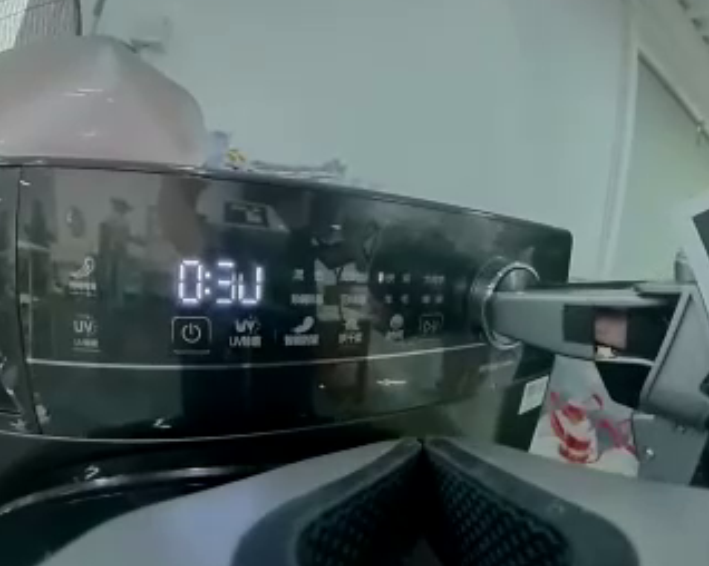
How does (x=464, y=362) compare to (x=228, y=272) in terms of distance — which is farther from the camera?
(x=464, y=362)

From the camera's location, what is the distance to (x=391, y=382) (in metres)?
0.203

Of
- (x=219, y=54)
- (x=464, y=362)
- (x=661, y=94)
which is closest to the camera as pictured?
(x=464, y=362)

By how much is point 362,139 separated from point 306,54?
0.274m

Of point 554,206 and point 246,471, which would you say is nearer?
point 246,471

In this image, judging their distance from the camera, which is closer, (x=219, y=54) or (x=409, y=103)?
(x=219, y=54)

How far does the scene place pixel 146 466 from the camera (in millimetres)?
157

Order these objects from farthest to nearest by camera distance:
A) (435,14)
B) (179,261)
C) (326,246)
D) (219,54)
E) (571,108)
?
(571,108), (435,14), (219,54), (326,246), (179,261)

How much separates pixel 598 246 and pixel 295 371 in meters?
1.760

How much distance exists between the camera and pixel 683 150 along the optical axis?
72.19 inches

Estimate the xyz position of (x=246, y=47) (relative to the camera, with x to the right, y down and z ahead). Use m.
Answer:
(-0.290, -0.587, 0.749)

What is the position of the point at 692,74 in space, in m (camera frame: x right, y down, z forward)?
(2.491, -1.633, 1.524)

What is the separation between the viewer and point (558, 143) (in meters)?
1.159

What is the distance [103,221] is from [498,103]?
1.229 metres

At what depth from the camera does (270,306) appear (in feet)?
0.554

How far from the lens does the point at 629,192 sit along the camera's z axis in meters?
1.601

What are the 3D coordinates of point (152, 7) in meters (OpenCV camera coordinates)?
(-0.519, -0.659, 0.644)

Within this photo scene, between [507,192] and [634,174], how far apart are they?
1287 mm

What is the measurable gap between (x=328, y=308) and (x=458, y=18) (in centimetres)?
118.2

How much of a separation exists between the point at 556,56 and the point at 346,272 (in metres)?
1.506

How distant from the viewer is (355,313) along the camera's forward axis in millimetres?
186

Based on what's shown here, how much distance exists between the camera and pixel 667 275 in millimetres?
2062

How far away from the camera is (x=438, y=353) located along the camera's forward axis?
21.3cm
